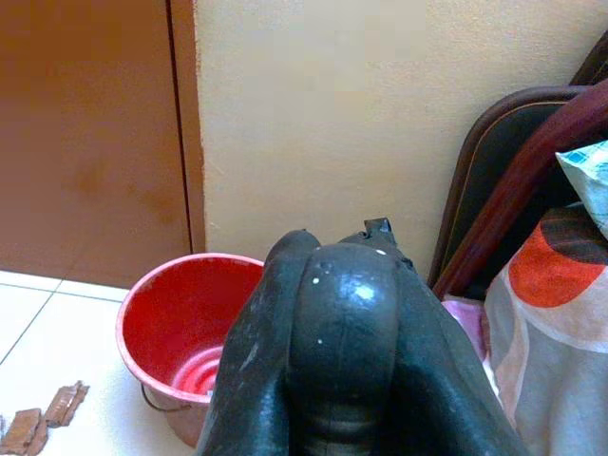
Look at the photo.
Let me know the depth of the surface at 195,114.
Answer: Approx. 0.627 meters
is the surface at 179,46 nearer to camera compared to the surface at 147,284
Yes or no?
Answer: Yes
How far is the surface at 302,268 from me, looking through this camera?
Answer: Approx. 0.067 meters
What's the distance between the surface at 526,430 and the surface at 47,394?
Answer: Approx. 0.832 meters
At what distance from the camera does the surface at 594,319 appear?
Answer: Approx. 0.380 meters
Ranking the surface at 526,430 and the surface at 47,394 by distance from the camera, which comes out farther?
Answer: The surface at 47,394
